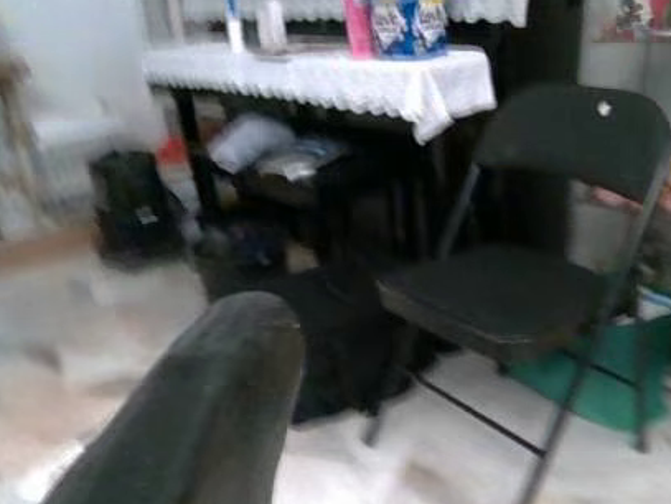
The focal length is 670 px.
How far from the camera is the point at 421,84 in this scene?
1.422 metres

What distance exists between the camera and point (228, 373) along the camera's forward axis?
0.254ft

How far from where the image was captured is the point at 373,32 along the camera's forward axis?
5.326 ft

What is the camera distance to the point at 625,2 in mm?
1490

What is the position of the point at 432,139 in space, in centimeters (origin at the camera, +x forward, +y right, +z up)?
(152.6, 22.5, 25.7)

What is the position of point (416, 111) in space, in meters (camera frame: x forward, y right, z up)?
(1.425, 0.174, 0.298)

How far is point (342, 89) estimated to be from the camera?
1.636 metres

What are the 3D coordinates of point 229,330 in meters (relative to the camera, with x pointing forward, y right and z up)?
(0.089, -0.014, -0.010)

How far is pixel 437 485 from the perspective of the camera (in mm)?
1286

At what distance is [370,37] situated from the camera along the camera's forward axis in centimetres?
163.4

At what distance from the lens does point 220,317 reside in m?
0.098

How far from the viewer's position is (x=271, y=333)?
9.1cm
